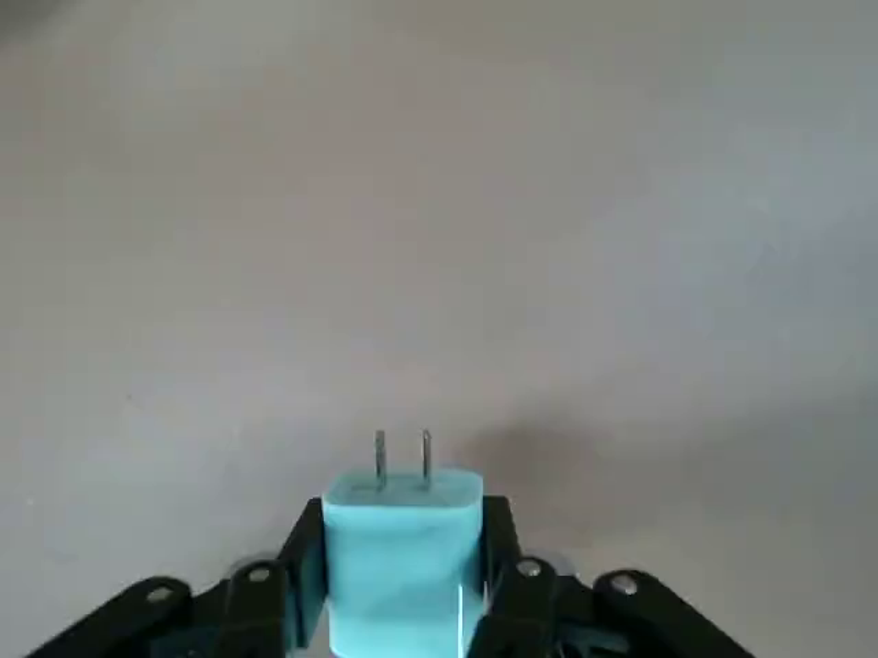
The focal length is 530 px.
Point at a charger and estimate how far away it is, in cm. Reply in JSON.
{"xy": [404, 531], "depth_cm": 12.4}
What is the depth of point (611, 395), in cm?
19.7
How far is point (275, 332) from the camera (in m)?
0.229
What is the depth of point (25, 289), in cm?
25.9
